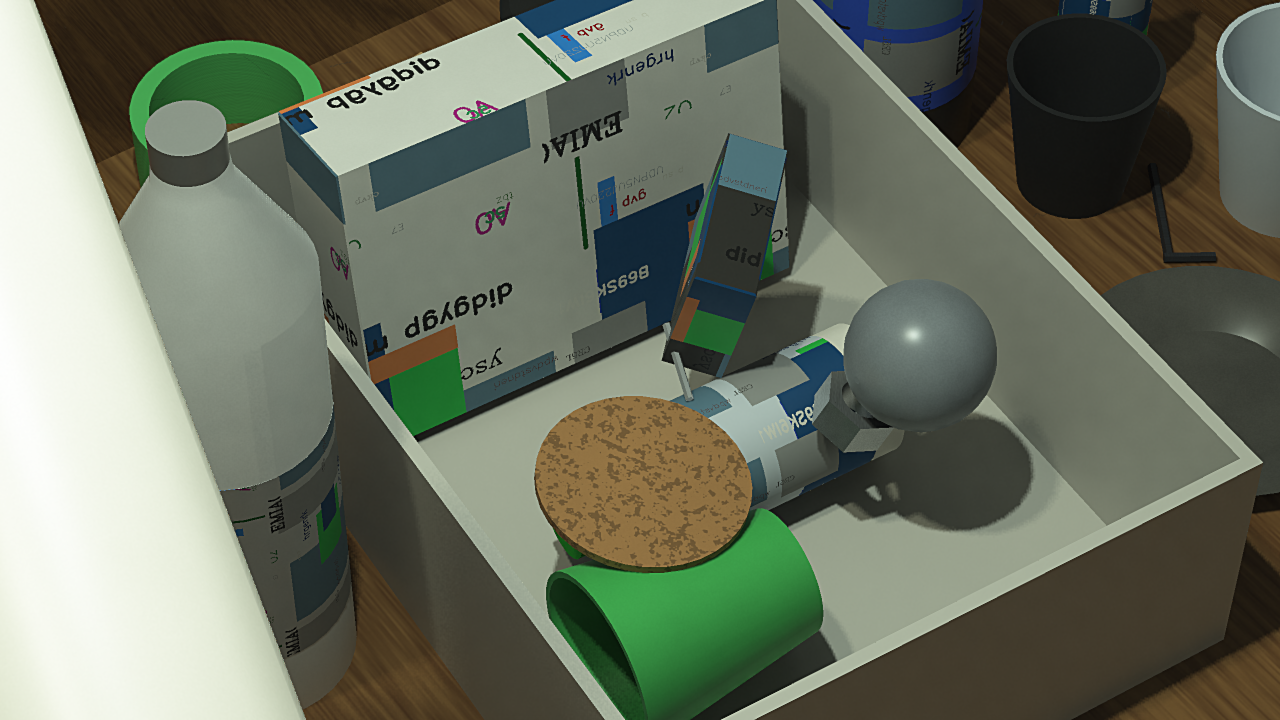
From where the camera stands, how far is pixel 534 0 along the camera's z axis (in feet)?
5.54

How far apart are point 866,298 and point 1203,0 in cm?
123.3

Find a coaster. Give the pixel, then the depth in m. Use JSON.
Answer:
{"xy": [643, 484], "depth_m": 1.374}

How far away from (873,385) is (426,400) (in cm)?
22.3

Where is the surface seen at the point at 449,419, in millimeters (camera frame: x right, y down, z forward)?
(-88, 28, 1502)

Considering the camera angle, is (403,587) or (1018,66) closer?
(403,587)

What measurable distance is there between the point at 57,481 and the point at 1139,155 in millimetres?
1054

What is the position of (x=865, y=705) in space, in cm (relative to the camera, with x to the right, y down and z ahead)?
(9.0, 13.8, 129.4)

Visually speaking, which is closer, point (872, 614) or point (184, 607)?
point (184, 607)

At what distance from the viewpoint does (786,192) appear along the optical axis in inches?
63.55

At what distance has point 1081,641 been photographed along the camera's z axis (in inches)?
53.49

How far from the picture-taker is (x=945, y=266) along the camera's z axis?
4.949 ft

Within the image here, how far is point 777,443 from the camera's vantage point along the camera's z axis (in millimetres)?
1432

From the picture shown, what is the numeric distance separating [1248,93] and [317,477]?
1.812ft

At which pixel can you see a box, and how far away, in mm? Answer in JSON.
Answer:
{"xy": [726, 255], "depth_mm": 1410}

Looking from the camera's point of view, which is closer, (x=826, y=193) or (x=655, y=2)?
(x=655, y=2)

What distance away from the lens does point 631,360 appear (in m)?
1.54

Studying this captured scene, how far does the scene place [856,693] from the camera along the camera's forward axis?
1.28 meters

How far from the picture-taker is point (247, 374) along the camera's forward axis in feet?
4.07
